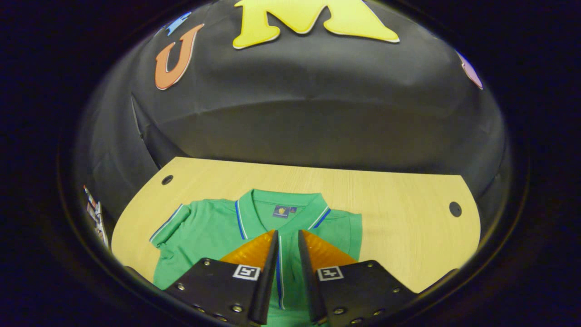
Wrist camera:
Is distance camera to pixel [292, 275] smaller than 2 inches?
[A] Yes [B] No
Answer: B
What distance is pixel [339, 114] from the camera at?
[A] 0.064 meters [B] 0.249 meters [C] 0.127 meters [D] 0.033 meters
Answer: B
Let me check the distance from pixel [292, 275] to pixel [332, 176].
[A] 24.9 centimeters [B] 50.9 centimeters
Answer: A
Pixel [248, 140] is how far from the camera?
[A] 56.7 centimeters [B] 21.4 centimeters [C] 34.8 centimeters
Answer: C
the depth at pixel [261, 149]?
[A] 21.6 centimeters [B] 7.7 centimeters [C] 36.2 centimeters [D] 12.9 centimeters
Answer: C
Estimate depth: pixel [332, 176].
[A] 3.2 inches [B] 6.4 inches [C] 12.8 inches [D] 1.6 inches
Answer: C
